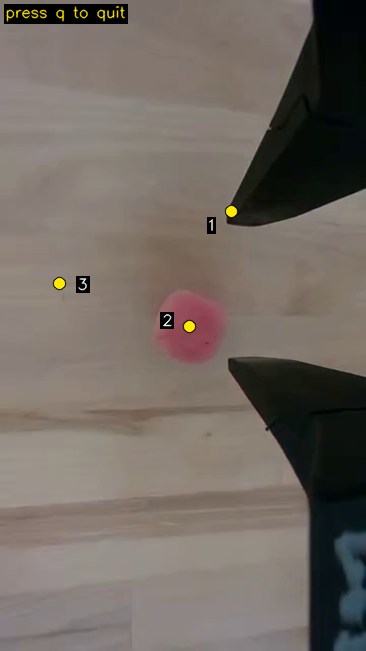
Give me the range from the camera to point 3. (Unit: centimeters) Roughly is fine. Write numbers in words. fourteen centimetres
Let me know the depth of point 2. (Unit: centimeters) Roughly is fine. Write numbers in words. fourteen centimetres
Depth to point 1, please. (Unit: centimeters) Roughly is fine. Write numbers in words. ten centimetres
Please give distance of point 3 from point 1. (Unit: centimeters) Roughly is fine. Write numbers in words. eight centimetres
